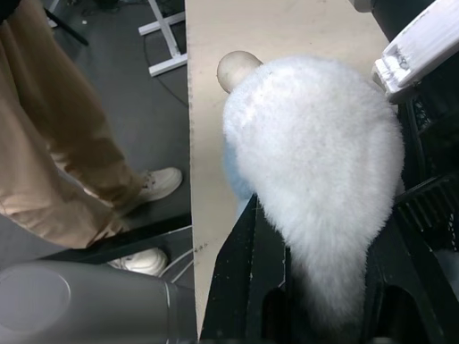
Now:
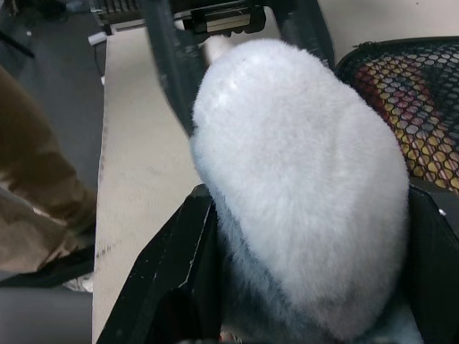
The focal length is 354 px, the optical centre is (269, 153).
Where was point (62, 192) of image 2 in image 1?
[111, 176]
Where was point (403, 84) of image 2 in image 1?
moved
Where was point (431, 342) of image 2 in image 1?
on the gripper
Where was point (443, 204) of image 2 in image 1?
on the gripper
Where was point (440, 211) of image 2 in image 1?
on the gripper
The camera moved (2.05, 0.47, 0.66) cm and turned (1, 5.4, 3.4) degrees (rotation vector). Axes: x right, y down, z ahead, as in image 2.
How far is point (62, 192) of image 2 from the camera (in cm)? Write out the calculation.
Same point in image 1: (111, 176)
Lens distortion: small
Without the rotation = (111, 176) rotated by (-1, -5.4, -3.4) degrees = (71, 194)
Parallax in x = 71 − 62 = 9 px, too small to triangulate
Depth by eye ≈ 82.4 cm
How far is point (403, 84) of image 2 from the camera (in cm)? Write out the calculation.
Same point in image 1: it moved, so can't triangulate
Depth by eye ≈ 14.4 cm
